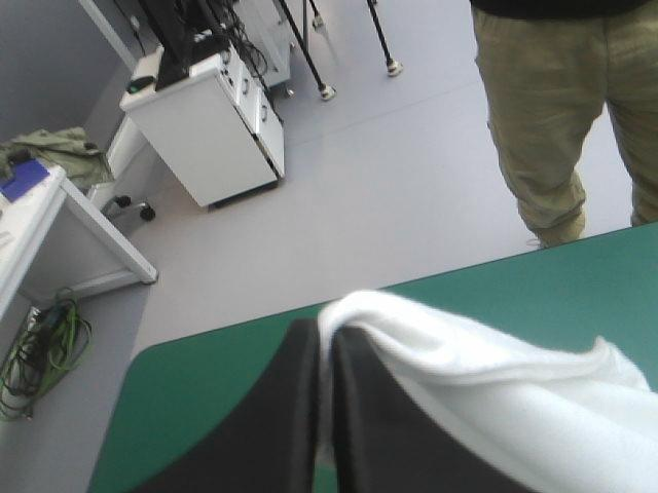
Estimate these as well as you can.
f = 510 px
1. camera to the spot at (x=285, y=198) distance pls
I'd estimate 2.283 meters.
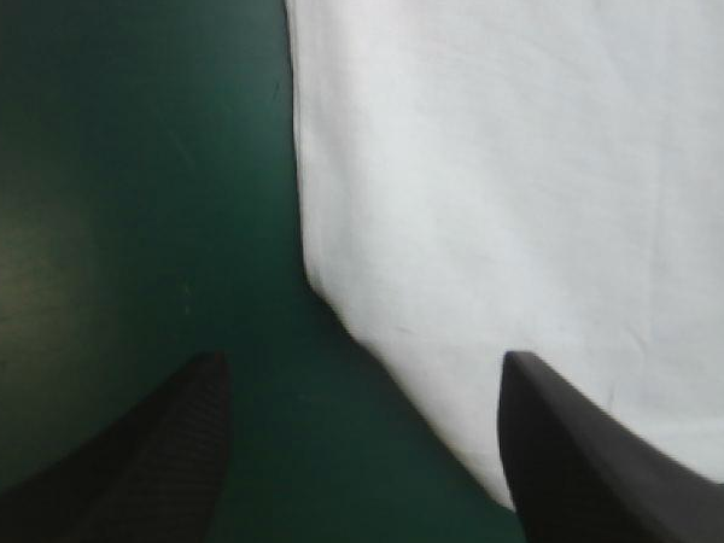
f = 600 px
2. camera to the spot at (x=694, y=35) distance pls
I'd estimate 0.189 meters.
